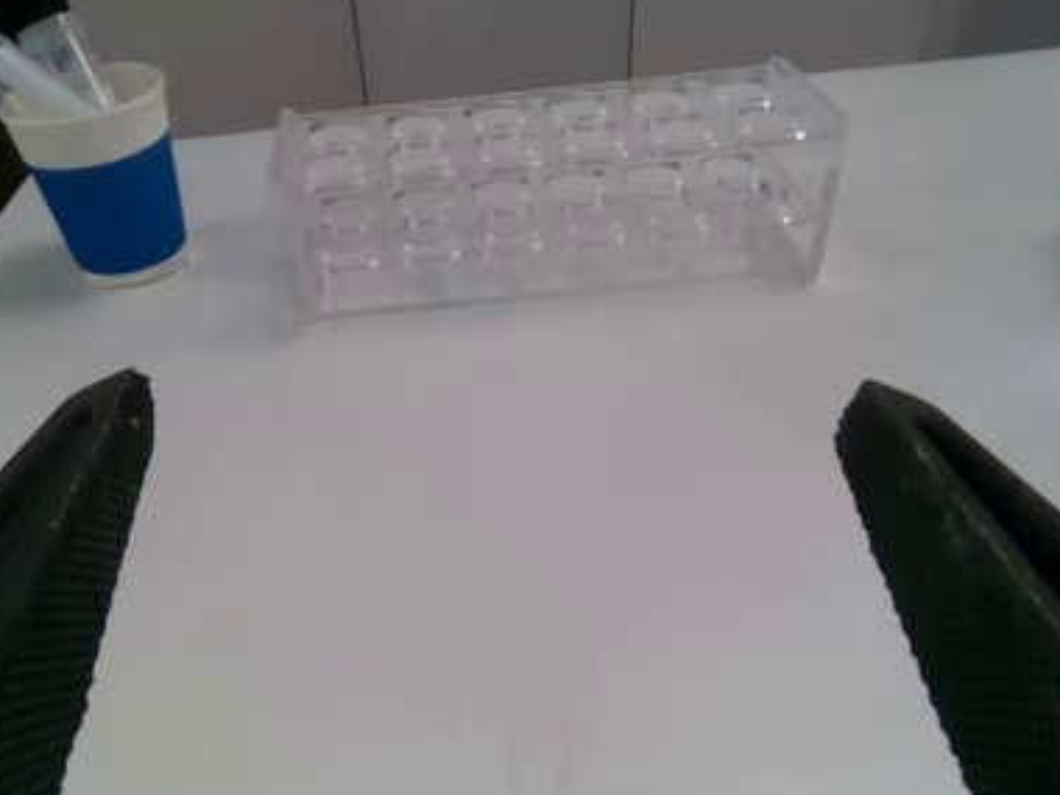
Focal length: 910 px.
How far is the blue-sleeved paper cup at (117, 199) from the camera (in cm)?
44.7
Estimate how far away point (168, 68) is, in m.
1.16
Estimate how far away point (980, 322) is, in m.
0.37
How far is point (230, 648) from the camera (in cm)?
28.5
